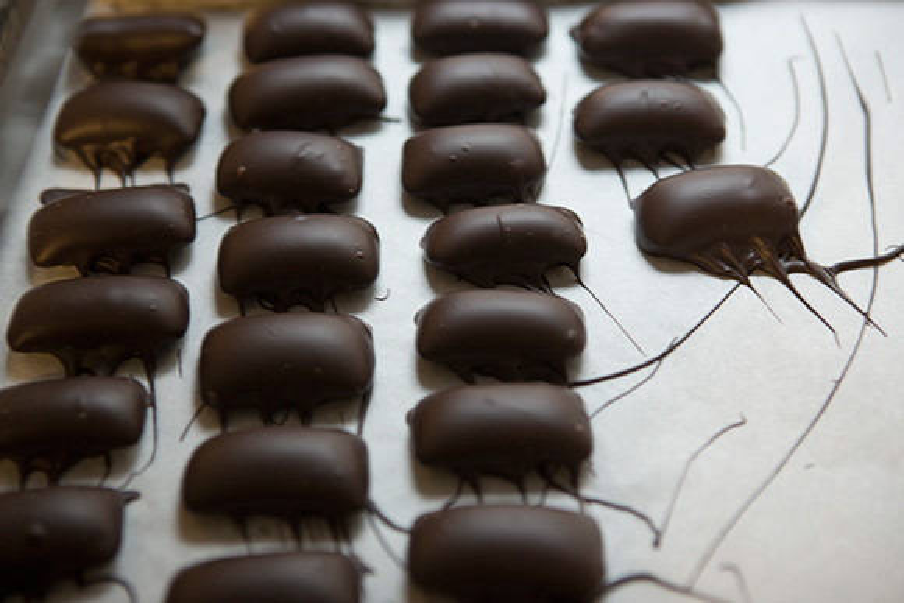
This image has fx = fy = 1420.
What is the length of the rounded rectangular chocolate seen at [278, 474] at its widest or tallest, whichever is longer? No need to be exact.
Answer: about 4cm
Looking at this picture, how long is the chocolate candy seen at [100, 320]? No need to be exact.
Answer: about 4cm
I'm about to grab the rounded rectangular chocolate seen at [278, 474]. How wide is it? No need to be exact.
Answer: about 2cm
For a two-finger grasp, how wide is the chocolate candy seen at [100, 320]? No need to be exact.
Answer: about 2cm
what is distance of the chocolate candy seen at [100, 320] to the camera
No need to be exact.
Answer: about 30cm
